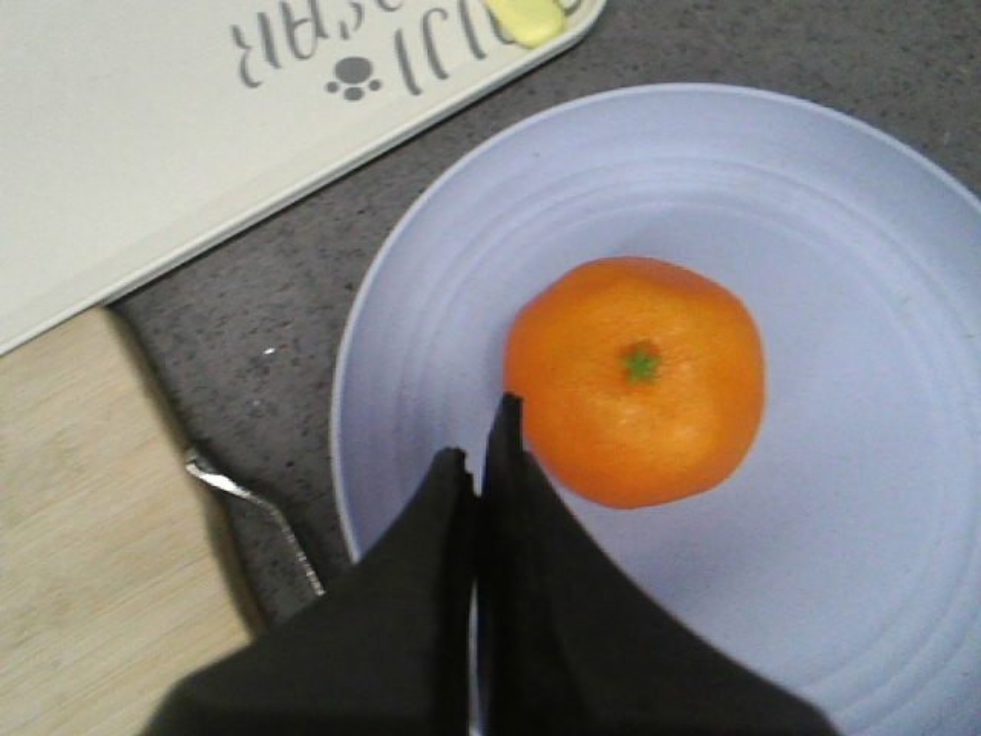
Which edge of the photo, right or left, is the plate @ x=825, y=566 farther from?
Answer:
left
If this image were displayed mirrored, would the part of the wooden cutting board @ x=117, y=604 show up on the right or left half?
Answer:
right
